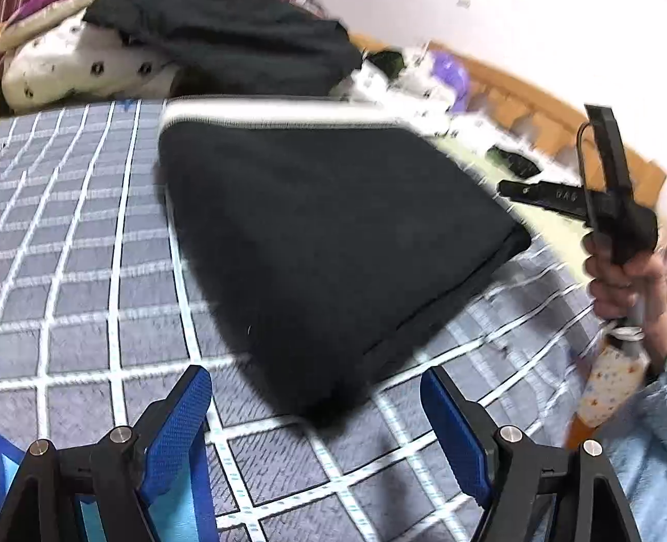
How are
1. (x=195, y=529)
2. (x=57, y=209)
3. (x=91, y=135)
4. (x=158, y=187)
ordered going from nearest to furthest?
(x=195, y=529), (x=57, y=209), (x=158, y=187), (x=91, y=135)

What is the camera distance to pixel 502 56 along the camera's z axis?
1.110 metres

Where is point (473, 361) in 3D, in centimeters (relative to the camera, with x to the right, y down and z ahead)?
(9.7, 6.1, 19.7)

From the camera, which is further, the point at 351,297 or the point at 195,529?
the point at 351,297

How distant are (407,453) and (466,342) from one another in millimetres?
103

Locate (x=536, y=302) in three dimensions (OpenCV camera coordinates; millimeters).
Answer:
(220, 31, 292)

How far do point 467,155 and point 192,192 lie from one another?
0.862m

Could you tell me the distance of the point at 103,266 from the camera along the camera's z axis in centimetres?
16.3

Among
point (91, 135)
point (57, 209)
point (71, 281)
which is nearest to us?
point (71, 281)

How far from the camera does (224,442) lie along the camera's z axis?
4.47 inches

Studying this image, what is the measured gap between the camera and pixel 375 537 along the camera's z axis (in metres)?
0.097

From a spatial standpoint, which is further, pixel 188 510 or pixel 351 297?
pixel 351 297

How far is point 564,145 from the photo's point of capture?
1011 mm

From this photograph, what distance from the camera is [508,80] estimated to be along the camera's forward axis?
1.102 m

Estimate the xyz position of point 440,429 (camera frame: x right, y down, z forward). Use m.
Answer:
(0.036, 0.052, 0.091)

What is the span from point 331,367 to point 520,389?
158 mm

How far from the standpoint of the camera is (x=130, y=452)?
0.058 m

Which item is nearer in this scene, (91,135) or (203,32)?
(91,135)

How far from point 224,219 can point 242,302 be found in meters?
0.051

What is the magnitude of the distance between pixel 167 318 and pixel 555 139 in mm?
1500

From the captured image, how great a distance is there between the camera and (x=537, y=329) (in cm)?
25.4

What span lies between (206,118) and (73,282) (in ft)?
0.632

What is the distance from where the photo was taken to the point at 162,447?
65mm
